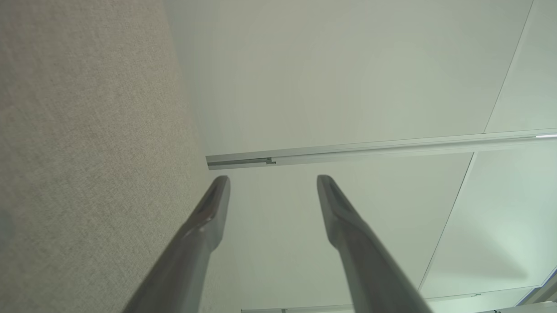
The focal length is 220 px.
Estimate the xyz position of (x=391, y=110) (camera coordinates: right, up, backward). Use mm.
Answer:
(372, 151, -733)

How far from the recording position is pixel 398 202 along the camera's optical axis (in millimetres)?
900

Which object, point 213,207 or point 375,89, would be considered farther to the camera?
point 375,89

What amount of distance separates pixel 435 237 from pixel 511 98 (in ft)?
2.12

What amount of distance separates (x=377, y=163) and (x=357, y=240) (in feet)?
2.68

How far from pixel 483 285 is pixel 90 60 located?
1903 millimetres

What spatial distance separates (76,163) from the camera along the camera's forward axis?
5.87 inches

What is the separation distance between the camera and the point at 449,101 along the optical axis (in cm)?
72.1

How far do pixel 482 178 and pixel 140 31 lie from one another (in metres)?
1.15

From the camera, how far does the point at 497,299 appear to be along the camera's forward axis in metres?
1.31

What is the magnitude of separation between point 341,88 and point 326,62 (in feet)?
0.30

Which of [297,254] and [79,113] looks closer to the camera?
[79,113]

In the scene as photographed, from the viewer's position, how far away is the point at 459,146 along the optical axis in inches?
30.47

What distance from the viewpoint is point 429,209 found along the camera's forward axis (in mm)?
920

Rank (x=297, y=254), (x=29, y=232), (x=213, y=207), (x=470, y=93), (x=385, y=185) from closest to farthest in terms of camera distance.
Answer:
(x=213, y=207) → (x=29, y=232) → (x=470, y=93) → (x=385, y=185) → (x=297, y=254)

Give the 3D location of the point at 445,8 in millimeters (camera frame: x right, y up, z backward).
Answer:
(447, 397, -590)

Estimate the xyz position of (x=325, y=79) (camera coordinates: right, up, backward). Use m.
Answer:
(0.142, 0.231, -0.680)

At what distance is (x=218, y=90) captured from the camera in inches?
26.67

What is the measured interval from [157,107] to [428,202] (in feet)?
3.36

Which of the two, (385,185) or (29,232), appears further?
(385,185)

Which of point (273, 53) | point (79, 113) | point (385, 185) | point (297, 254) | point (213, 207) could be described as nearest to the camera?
point (213, 207)

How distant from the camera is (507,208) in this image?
36.38 inches

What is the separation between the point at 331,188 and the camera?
9.6 cm
